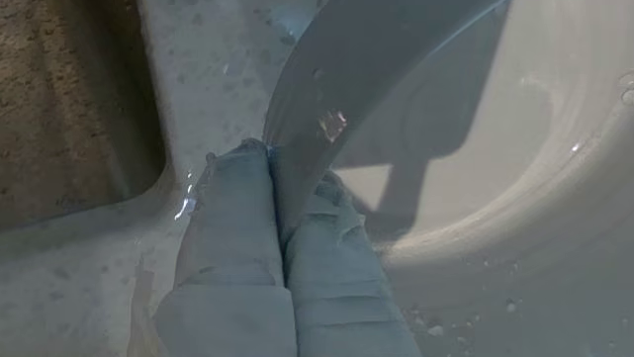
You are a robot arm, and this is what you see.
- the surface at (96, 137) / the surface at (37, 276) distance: 57 mm
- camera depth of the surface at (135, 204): 183 mm
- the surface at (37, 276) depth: 179 mm
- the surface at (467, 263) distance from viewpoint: 200 mm
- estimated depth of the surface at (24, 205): 195 mm
